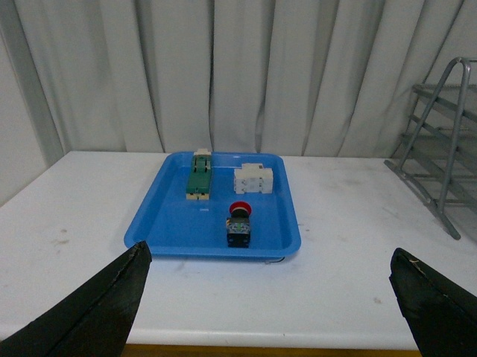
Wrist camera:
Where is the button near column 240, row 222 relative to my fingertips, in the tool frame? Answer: 0.5cm to the left, 21.7cm down, 29.7cm forward
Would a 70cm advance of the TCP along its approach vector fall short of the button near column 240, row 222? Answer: nope
